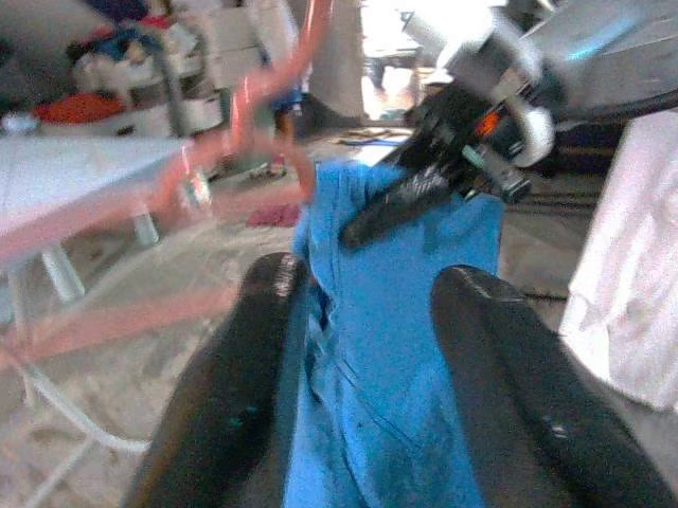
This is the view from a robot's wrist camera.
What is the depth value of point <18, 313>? 81.2 cm.
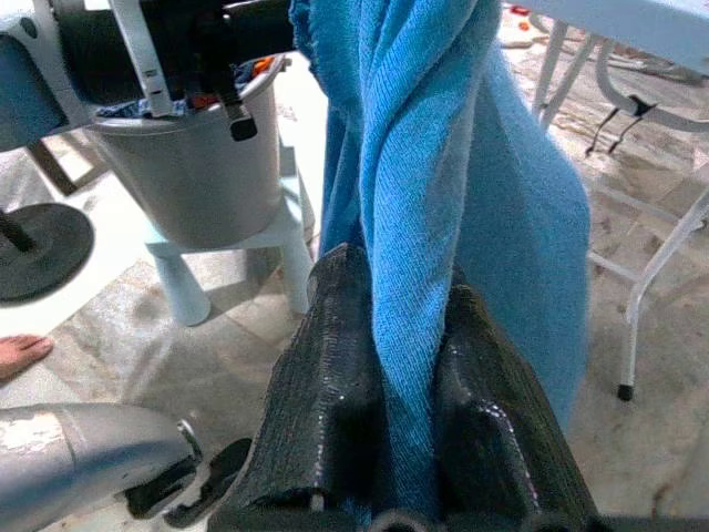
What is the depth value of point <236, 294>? 103.5 cm.
